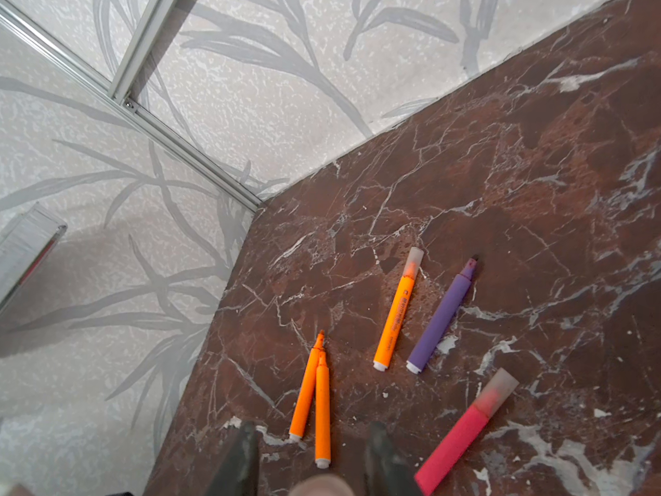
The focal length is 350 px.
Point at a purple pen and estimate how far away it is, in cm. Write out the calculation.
Location: (429, 341)
Opposite edges: (411, 371), (476, 259)
Size in pixels = √((476 - 411)² + (371 - 259)²) = 129 px
Real size ≈ 11.9 cm
Depth = focal length × real size / size in pixels = 350 × 11.9 / 129 = 32.3 cm
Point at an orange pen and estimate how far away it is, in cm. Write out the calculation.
Location: (391, 330)
Opposite edges: (378, 370), (417, 248)
Size in pixels = √((417 - 378)² + (370 - 248)²) = 128 px
Real size ≈ 13.4 cm
Depth = focal length × real size / size in pixels = 350 × 13.4 / 128 = 36.6 cm
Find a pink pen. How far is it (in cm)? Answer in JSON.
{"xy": [464, 434], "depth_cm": 26.9}
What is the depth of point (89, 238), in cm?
69.8
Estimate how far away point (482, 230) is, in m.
0.364
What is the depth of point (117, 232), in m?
0.733
